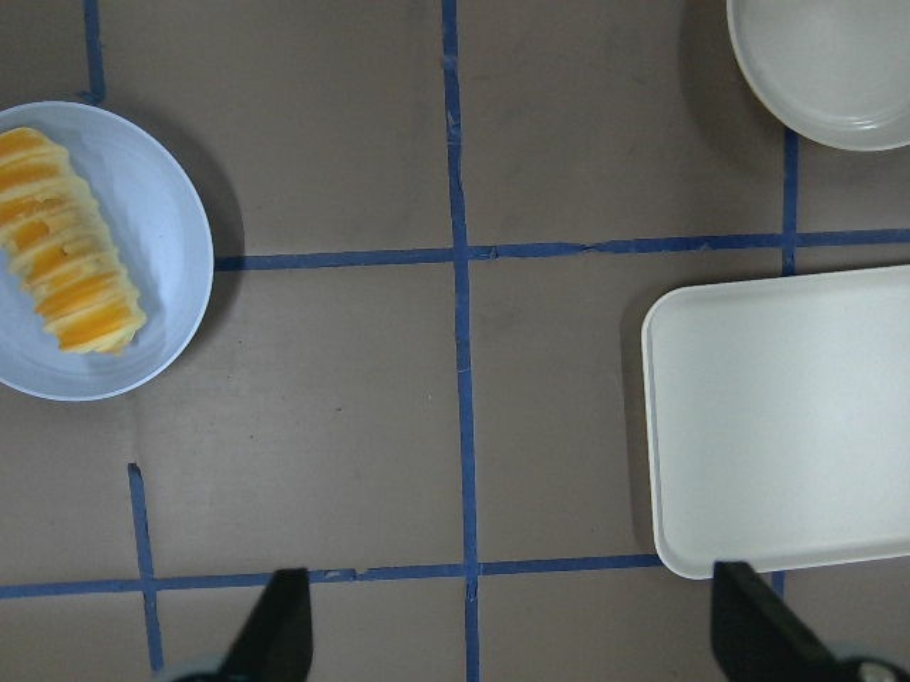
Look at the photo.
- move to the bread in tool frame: Left 26.6 centimetres; up 9.2 centimetres; forward 27.6 centimetres.
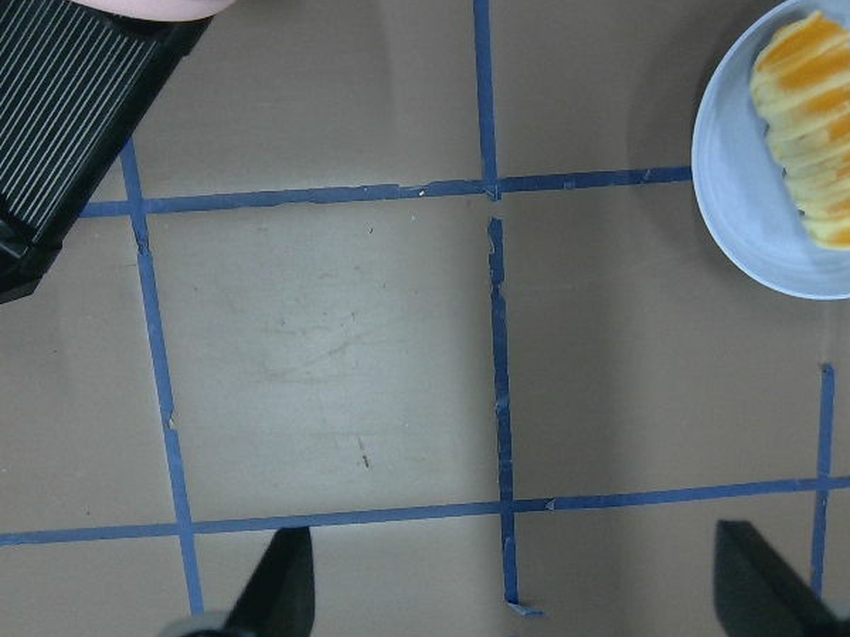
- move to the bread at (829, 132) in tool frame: Right 21.3 centimetres; up 13.5 centimetres; forward 26.0 centimetres.
